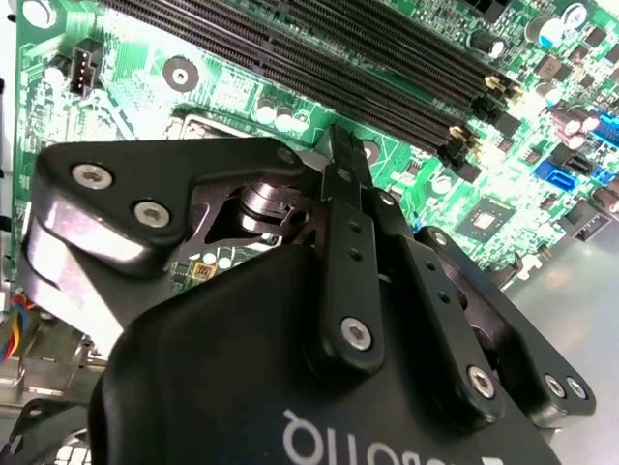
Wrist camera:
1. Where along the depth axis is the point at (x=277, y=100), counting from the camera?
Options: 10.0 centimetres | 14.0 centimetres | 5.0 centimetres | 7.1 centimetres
14.0 centimetres
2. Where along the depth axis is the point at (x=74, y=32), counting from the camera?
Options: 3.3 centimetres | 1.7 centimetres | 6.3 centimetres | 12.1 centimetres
12.1 centimetres
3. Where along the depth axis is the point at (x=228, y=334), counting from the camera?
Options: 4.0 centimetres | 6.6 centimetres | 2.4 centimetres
6.6 centimetres
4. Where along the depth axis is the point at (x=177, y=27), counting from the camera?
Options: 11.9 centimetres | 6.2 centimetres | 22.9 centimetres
11.9 centimetres
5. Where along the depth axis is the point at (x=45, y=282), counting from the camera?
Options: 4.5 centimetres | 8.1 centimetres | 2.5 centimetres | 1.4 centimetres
8.1 centimetres
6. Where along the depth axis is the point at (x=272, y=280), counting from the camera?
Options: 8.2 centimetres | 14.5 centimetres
8.2 centimetres
